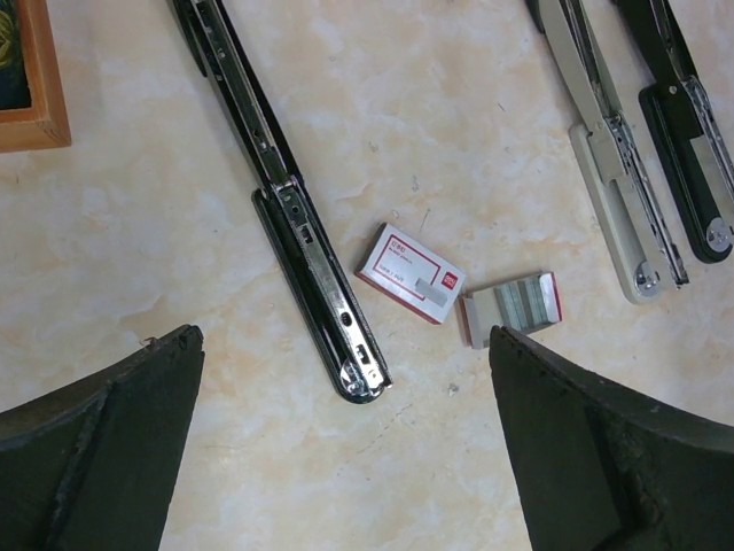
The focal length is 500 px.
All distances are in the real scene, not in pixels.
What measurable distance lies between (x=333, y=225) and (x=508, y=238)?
0.436 feet

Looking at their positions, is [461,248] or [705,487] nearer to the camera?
[705,487]

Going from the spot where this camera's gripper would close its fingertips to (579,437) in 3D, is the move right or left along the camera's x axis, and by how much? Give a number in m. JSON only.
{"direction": "right", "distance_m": 0.047}

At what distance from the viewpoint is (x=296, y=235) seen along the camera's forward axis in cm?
28.8

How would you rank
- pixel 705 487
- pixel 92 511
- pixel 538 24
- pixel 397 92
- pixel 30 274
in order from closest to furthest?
pixel 705 487
pixel 92 511
pixel 30 274
pixel 397 92
pixel 538 24

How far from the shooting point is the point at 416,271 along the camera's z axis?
32.9 centimetres

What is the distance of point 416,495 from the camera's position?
343mm

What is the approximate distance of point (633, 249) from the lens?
1.291ft

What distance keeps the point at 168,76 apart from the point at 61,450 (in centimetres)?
26.8

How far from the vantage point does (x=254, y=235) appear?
0.305m

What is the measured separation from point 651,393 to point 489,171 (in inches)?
9.06

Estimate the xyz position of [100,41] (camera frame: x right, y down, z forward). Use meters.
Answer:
(-0.153, -0.134, 0.276)

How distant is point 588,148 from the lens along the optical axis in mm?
379

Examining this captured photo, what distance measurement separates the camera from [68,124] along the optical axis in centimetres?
27.0

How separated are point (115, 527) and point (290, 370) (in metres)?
0.222

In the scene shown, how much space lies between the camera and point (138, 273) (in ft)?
0.929

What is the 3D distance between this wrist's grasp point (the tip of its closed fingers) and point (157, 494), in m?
0.064

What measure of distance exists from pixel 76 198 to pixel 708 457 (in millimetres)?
302

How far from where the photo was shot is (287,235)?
0.296 m

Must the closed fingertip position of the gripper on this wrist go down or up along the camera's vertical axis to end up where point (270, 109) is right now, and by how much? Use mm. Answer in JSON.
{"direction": "up", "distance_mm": 115}

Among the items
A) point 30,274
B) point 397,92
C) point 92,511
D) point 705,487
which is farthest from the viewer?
point 397,92

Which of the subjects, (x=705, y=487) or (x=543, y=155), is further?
(x=543, y=155)

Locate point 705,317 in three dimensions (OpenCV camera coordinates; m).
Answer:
(0.289, 0.036, 0.432)

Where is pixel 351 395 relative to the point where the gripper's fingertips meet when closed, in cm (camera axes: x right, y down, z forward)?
(-0.4, 5.7, 16.7)

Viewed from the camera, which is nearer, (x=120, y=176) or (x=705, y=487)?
(x=705, y=487)

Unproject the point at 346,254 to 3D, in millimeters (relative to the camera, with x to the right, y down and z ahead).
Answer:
(-14, -14, 325)

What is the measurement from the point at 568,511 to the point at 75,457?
91mm
